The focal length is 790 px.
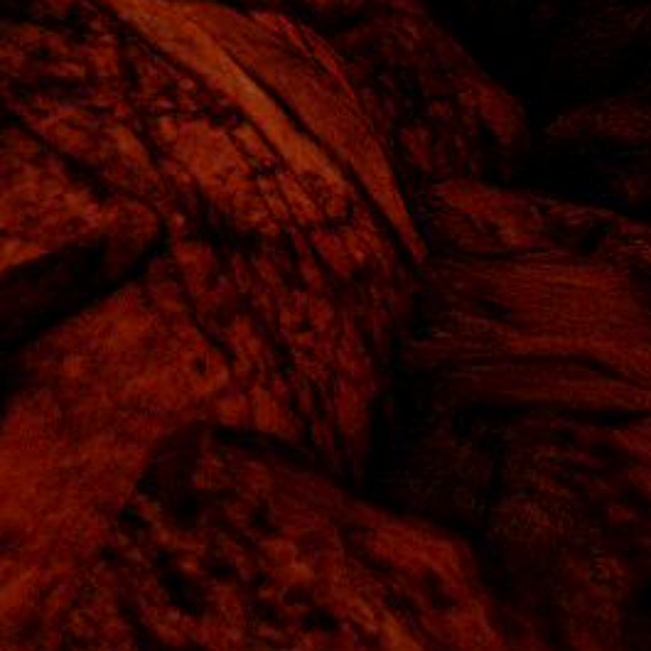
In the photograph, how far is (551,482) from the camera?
11.3 ft

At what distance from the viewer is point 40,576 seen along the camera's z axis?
2.91 meters

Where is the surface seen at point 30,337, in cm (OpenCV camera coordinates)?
(-126, 4, 326)

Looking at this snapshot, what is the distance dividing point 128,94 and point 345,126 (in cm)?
201

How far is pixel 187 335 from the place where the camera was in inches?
147

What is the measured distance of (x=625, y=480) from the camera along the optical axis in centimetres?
340

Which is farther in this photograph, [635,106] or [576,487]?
[635,106]

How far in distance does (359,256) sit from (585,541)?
234 cm

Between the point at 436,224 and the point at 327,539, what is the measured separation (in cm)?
389

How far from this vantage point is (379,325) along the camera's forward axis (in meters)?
4.95

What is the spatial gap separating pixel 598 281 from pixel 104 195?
3.40m

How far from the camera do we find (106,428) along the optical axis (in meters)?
3.28

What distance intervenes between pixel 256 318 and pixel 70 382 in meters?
1.13

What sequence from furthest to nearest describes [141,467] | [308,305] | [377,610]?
[308,305] > [141,467] > [377,610]

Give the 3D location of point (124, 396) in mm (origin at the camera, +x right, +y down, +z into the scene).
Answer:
(-877, 290, 3370)

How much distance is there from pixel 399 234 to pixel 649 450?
2.68 m

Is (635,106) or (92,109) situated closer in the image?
(92,109)

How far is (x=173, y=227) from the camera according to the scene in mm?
4021

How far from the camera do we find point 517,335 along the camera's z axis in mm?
4919

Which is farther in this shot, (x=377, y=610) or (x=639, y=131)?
(x=639, y=131)

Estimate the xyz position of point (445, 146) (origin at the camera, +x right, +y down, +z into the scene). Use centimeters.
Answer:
(117, -182, 784)

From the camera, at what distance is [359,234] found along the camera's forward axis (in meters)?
5.24

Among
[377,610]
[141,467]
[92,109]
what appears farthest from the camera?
[92,109]
